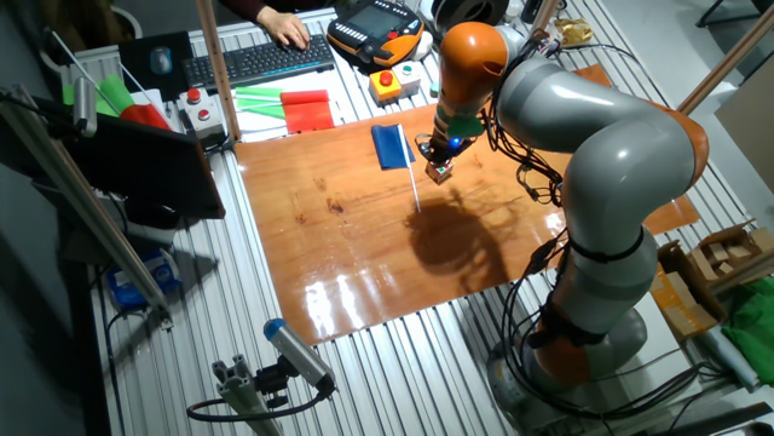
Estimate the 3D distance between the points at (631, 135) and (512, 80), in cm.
23.1
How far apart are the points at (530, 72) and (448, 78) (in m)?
0.195
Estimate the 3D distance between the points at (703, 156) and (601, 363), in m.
0.392
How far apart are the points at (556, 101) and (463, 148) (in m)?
0.477
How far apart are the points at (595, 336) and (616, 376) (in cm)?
12.0
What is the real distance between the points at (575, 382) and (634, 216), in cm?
36.4
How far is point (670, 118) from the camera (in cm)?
76.7
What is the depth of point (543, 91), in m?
0.858
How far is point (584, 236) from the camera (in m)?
0.802
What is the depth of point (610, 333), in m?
0.913
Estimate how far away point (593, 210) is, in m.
0.745
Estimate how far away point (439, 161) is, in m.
1.343
